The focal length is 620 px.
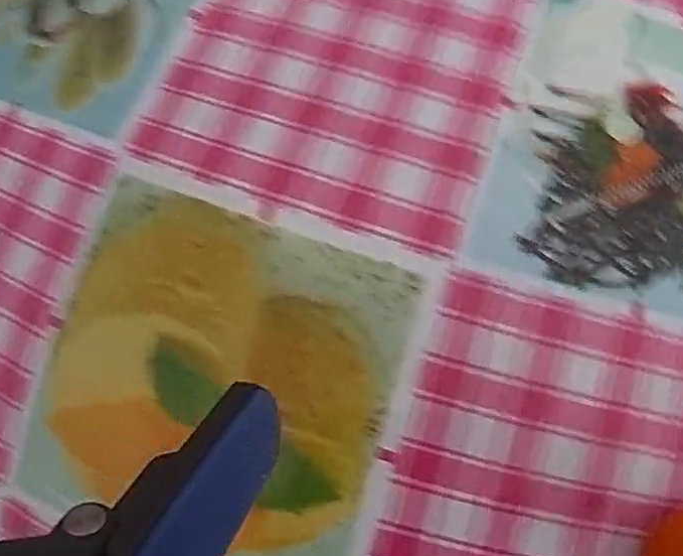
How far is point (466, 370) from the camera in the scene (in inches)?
6.95

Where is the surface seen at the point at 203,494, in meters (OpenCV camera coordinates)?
(-0.023, 0.032, 0.089)

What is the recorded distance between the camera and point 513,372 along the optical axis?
6.88 inches

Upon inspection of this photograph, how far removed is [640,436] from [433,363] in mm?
66

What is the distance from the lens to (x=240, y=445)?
101 millimetres

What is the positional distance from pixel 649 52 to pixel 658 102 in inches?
0.83

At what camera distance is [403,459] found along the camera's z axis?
172 mm

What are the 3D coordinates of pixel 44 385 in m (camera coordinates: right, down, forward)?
(-0.101, 0.036, 0.187)

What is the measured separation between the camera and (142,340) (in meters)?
0.188

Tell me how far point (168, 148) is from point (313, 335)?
3.20 inches

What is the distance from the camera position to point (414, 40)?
0.675 feet

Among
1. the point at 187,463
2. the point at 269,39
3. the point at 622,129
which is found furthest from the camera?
the point at 269,39

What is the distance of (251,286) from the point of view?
0.621ft

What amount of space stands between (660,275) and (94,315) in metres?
0.183

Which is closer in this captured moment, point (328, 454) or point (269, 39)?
point (328, 454)

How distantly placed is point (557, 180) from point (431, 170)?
0.041m

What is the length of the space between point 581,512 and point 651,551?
0.025 m

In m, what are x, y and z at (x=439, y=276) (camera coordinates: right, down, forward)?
(0.029, 0.000, 0.185)

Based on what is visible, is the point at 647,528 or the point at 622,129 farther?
the point at 622,129

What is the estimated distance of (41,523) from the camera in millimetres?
176

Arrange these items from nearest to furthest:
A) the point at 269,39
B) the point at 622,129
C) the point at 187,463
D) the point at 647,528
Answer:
the point at 187,463
the point at 647,528
the point at 622,129
the point at 269,39

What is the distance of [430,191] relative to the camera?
0.192 metres
